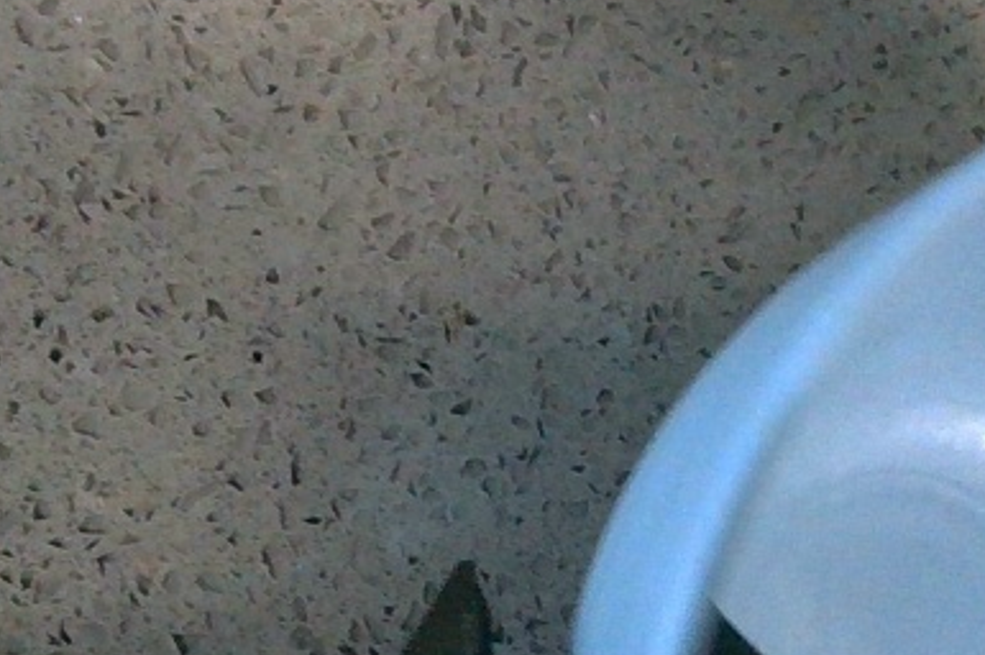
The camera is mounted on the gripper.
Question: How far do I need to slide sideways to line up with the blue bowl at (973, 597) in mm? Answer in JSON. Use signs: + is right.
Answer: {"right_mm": 59}

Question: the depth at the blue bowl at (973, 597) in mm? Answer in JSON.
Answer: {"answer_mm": 134}

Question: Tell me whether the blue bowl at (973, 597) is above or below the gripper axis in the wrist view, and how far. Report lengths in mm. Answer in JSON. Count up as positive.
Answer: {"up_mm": -22}

